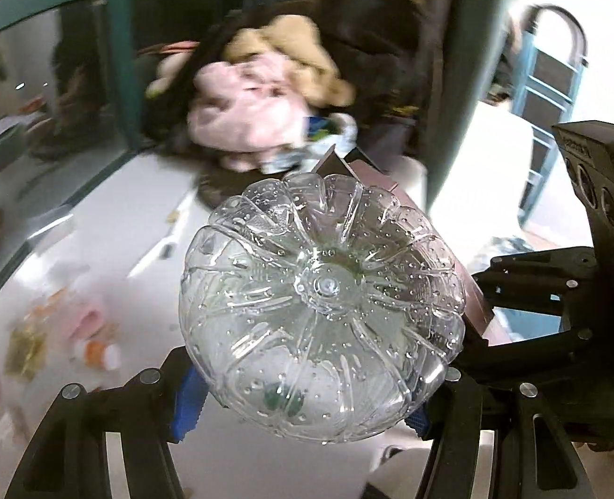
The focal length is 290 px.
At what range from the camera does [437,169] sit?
0.724m

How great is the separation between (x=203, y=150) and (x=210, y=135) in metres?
0.108

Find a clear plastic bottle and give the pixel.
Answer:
(321,307)

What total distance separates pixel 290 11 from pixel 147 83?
43.9cm

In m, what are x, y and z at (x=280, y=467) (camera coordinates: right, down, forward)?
(-0.031, 0.269, 0.282)

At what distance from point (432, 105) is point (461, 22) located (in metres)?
0.300

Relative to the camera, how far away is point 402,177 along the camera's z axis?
23.66 inches

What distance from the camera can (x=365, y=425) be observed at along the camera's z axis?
0.223 feet

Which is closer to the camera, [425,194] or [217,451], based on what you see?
[217,451]

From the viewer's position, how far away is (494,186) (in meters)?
0.846

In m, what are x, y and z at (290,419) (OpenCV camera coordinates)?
(-0.004, 0.047, 0.070)

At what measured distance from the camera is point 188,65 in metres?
0.515

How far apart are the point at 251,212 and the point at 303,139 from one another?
0.518 meters

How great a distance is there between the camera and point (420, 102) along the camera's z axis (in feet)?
1.673

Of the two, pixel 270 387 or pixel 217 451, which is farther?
pixel 217 451

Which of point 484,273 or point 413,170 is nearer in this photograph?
point 484,273

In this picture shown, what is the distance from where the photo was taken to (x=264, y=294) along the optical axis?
85 millimetres

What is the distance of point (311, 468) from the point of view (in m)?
0.284
